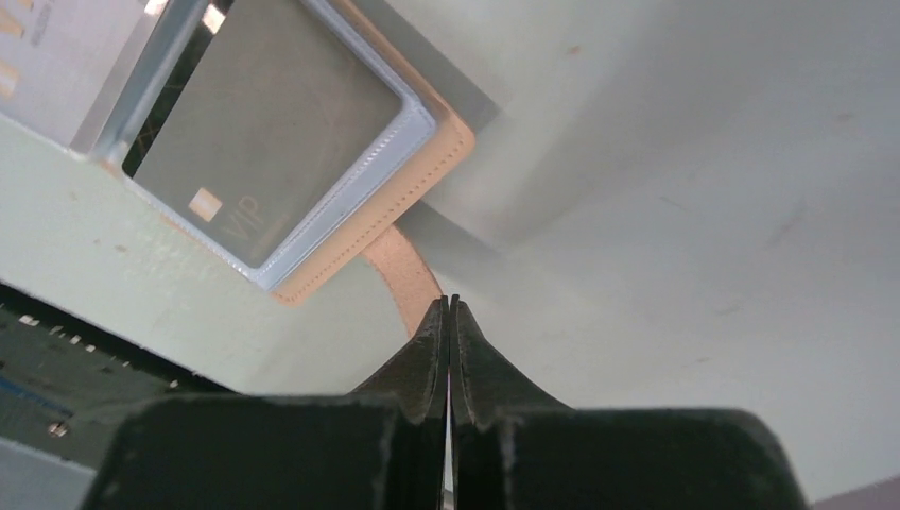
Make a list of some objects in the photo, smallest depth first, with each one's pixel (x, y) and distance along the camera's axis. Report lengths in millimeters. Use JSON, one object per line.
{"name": "tan leather card wallet", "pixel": [452, 140], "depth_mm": 130}
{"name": "gray VIP card", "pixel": [275, 120], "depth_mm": 130}

